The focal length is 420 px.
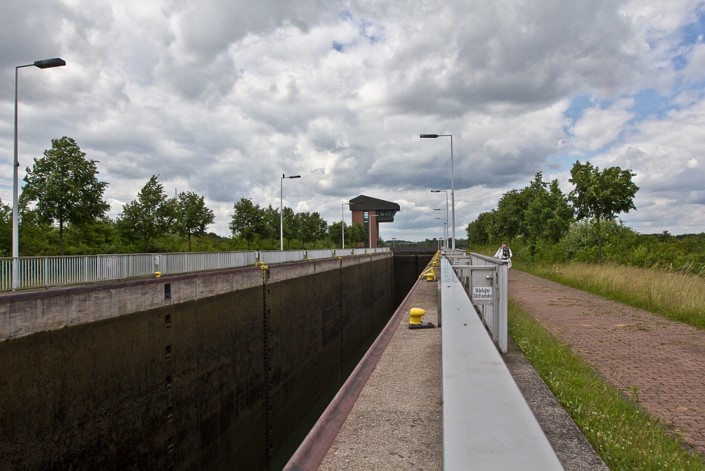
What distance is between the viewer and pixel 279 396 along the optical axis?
1048 cm

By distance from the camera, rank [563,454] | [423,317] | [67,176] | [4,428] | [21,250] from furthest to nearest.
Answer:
[21,250], [67,176], [423,317], [4,428], [563,454]

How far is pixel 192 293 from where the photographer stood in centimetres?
755

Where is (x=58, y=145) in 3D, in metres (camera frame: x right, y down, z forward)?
(-11.44, -3.51, 16.25)

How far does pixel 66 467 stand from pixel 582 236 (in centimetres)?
3027

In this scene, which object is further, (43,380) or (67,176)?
(67,176)

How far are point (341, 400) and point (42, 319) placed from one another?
3.63m

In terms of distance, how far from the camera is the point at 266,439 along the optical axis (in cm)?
936

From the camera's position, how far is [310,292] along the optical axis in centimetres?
1418

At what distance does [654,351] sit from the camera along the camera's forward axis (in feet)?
22.0

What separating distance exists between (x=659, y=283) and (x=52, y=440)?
46.0ft

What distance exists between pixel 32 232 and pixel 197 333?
23.1m

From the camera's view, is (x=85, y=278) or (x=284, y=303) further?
(x=284, y=303)

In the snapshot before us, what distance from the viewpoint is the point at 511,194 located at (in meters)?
39.5

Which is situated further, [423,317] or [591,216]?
[591,216]

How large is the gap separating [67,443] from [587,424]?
17.5ft

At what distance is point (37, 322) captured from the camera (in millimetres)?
4688

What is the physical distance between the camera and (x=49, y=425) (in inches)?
180

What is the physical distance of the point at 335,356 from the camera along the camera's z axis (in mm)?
16516

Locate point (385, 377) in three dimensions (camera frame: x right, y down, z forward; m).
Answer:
(0.34, 1.46, 4.30)

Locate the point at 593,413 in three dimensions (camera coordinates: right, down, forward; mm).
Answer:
(2112, 1559, 3660)

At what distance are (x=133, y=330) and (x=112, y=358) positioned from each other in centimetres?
55

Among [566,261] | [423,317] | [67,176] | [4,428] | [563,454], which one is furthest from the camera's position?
[566,261]
